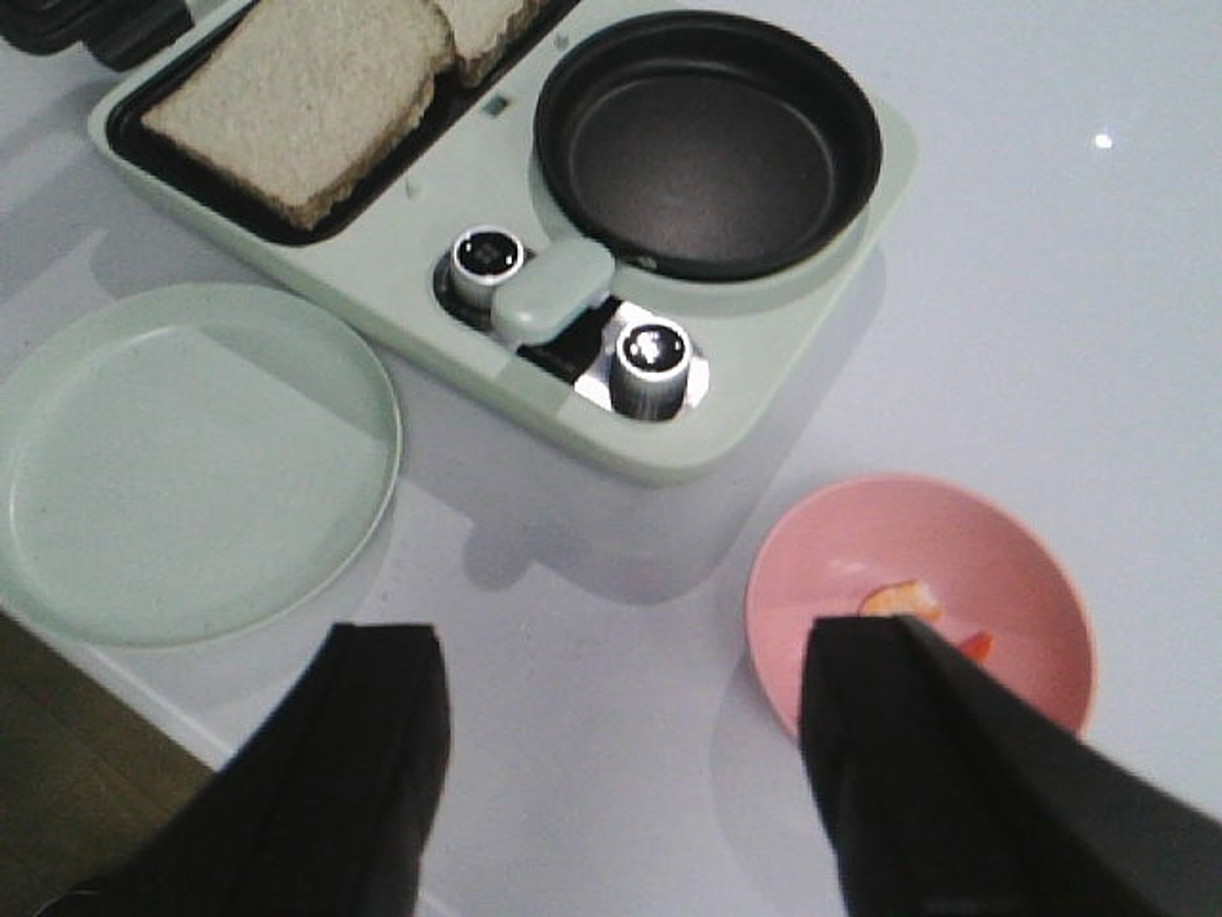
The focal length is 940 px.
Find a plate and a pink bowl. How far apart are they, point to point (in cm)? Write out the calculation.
Plate: at (201, 438), depth ~ 43.6 cm
Pink bowl: at (860, 535), depth ~ 40.2 cm
Gap in the image plane ~ 29.8 cm
Depth gap = 43.6 - 40.2 = 3.4 cm
Straight-line distance = sqrt(gap in the image plane**2 + depth gap**2) = sqrt(29.8**2 + 3.4**2) = 30.0 cm
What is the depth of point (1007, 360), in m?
0.489
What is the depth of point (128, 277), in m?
0.483
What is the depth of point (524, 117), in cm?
46.8
